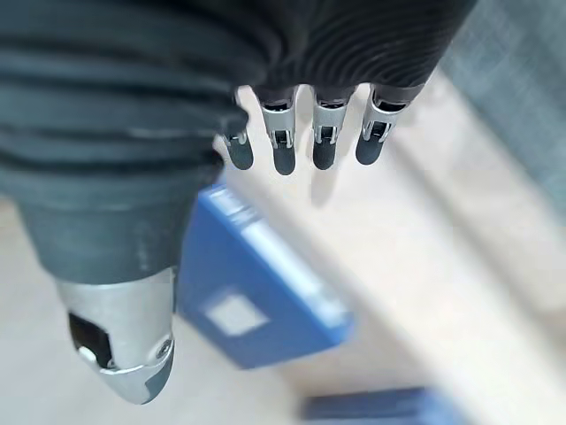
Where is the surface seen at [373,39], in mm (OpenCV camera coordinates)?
(24, -43, 64)

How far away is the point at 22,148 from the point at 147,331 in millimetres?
47

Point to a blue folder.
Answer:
(256, 282)

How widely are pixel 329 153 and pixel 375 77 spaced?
75 millimetres

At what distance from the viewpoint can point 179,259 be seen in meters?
0.07

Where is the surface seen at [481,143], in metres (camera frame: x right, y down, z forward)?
(0.147, -0.057, 0.193)

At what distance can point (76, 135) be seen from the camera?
42 mm

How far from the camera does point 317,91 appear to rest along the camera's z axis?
113 mm

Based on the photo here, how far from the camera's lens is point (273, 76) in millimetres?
76

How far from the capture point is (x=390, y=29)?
0.06m

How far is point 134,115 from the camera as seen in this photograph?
0.04 m

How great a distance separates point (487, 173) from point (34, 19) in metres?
0.24

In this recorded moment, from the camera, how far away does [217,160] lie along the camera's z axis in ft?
0.20

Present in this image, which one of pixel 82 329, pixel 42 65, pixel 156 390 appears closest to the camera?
pixel 42 65

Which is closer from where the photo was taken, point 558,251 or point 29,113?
point 29,113

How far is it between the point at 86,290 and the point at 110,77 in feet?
0.14

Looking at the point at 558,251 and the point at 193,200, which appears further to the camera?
the point at 558,251

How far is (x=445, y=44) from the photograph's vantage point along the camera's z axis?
0.07m
